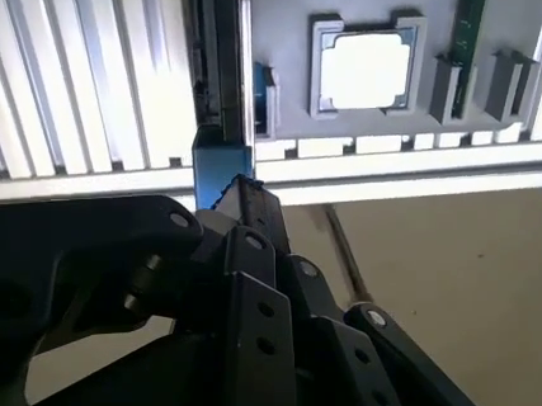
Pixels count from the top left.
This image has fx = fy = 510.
<question>The chip at column 368, row 67 closer than 37 cm to the lens? True or false?</question>
<answer>true</answer>
<question>Point column 46, row 38 closer than 10 cm to the lens? True or false?</question>
<answer>false</answer>
<question>Point column 517, row 327 closer than 400 cm to the lens? True or false?</question>
<answer>true</answer>
<question>Point column 466, row 397 closer than 4.4 cm to the lens? True or false?</question>
<answer>false</answer>
<question>Point column 367, row 395 closer than 20 cm to the lens? True or false?</question>
<answer>true</answer>
<question>Point column 503, row 373 closer than 80 cm to the lens? True or false?</question>
<answer>false</answer>
<question>If you stretched a string from the chip at column 368, row 67 straight to point column 367, row 395, how long would it be (cm)? Tell me briefly.</question>
<answer>My estimate is 24.4 cm.</answer>
<question>Distance of point column 132, row 392 from the lens (cm)? Tell me briefly.</question>
<answer>The camera is 7.1 cm from point column 132, row 392.</answer>
